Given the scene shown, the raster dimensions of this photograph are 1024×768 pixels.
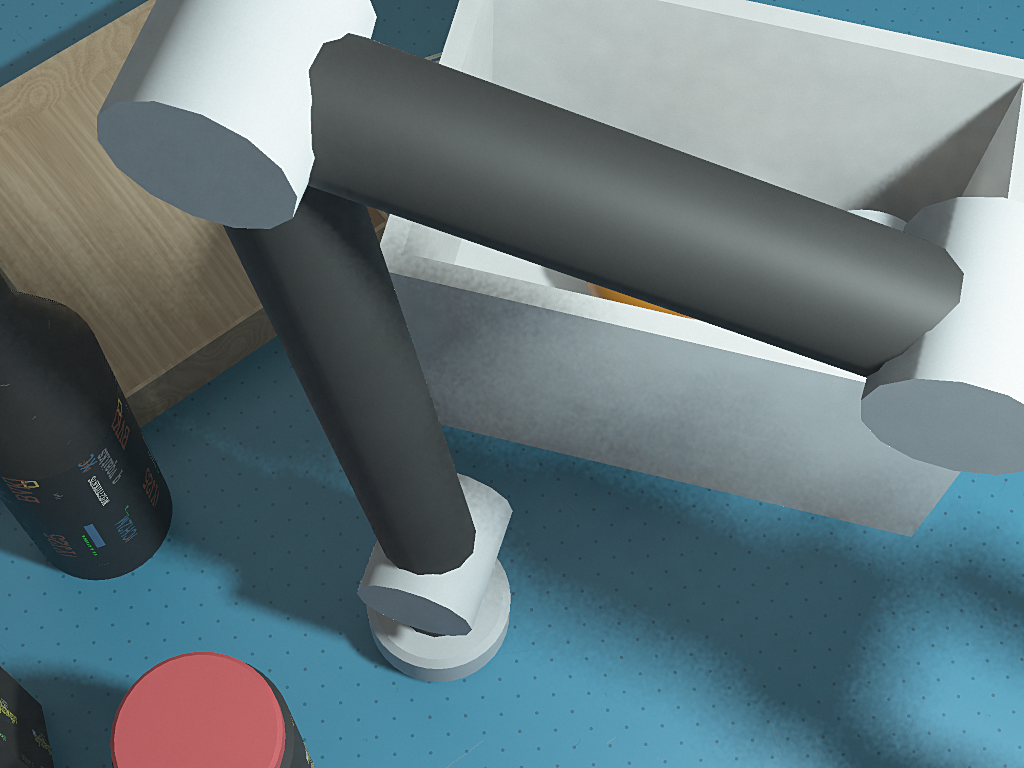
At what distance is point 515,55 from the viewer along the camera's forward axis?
0.897m

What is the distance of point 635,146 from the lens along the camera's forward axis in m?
0.444

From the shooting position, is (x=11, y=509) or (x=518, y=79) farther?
(x=518, y=79)

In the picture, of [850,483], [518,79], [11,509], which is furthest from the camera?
[518,79]

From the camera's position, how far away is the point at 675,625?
0.862 m

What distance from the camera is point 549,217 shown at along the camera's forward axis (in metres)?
0.436

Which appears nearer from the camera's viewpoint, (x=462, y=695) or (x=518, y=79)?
(x=462, y=695)

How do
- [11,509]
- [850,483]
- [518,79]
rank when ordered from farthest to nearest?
1. [518,79]
2. [850,483]
3. [11,509]

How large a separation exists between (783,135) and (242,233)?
495mm

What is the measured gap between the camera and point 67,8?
3.353ft

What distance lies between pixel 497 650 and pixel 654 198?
456 millimetres

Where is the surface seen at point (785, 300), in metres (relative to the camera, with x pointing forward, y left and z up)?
(0.447, -0.076, 0.023)

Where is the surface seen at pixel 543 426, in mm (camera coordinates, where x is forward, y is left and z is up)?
(874, -17, -23)

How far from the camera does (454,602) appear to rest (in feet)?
2.404

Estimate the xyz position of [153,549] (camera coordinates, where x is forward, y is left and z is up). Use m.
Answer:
(0.867, 0.194, -0.090)

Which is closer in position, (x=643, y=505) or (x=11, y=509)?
(x=11, y=509)

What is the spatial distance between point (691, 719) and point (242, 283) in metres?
0.359

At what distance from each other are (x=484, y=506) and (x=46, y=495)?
0.205 meters

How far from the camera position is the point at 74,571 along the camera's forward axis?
2.804 ft

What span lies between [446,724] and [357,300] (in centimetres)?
38.0

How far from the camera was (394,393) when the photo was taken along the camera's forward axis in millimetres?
578

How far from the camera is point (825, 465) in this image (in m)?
0.830

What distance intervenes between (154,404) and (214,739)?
0.263 metres
